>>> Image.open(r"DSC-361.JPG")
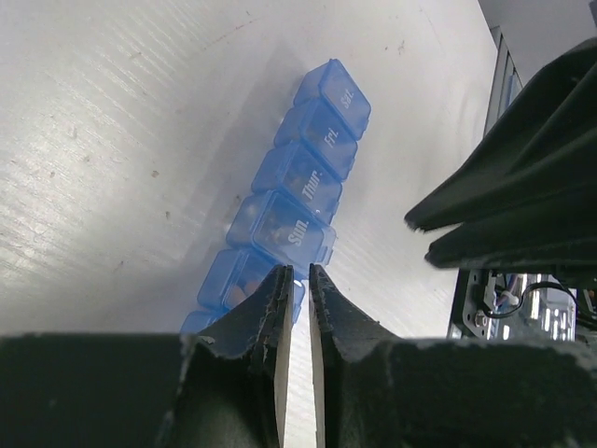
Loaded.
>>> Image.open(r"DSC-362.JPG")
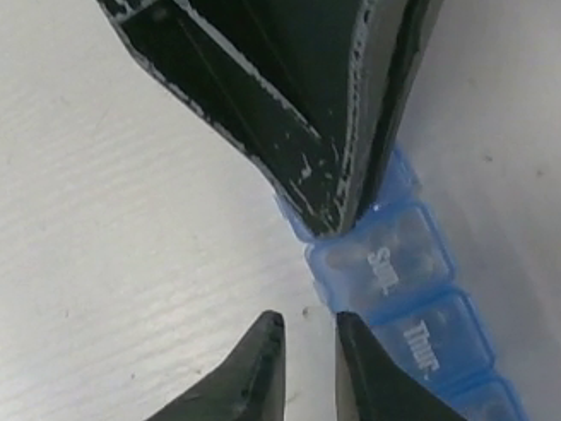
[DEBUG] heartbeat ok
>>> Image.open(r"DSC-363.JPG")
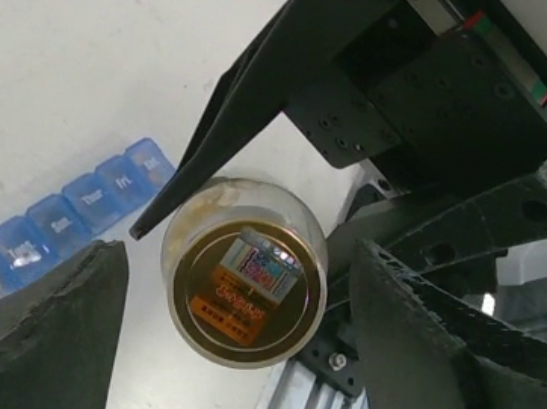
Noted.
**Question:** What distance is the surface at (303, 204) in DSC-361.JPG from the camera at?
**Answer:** 6.6 in.

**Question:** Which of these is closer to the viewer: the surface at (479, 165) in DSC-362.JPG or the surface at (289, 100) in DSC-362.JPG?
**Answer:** The surface at (289, 100) in DSC-362.JPG.

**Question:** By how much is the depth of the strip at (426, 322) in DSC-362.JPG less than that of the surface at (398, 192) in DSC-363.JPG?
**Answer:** 1.6 in.

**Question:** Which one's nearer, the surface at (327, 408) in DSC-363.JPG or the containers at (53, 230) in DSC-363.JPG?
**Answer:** The containers at (53, 230) in DSC-363.JPG.

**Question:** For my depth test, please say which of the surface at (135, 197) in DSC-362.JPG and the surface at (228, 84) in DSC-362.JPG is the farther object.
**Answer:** The surface at (135, 197) in DSC-362.JPG.

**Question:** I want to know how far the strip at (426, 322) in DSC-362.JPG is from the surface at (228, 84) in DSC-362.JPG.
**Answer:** 3.5 in.

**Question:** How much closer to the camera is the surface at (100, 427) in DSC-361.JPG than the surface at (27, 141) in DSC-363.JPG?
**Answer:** 14.4 in.

